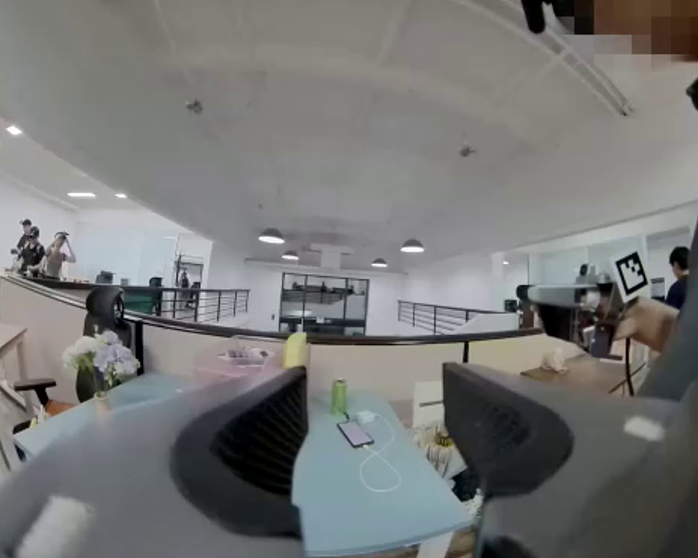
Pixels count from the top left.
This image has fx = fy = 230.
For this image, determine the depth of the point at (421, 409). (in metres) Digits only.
0.936
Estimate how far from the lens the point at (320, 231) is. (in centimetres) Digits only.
599.7
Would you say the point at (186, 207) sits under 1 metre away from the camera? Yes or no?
No.
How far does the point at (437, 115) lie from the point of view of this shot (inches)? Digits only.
87.0
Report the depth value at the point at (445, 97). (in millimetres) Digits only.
1935
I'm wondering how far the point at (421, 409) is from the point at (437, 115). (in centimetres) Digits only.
297.3
